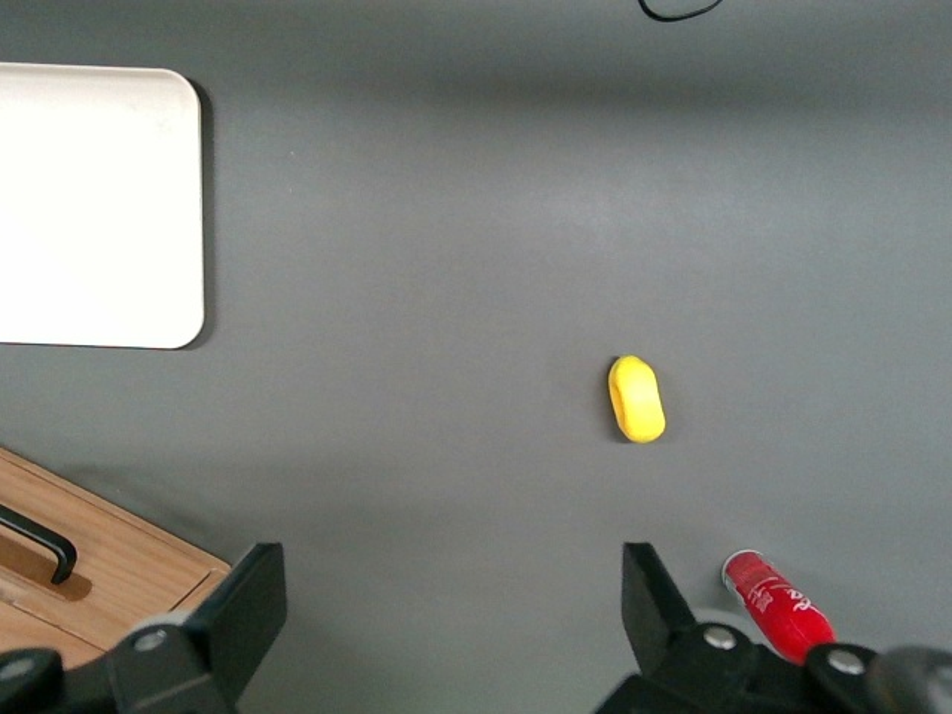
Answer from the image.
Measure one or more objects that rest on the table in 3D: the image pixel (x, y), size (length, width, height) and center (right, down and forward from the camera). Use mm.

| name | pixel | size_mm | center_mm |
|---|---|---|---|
| yellow toy | [632, 384] | [79, 42, 52] | [151, 40, 553] |

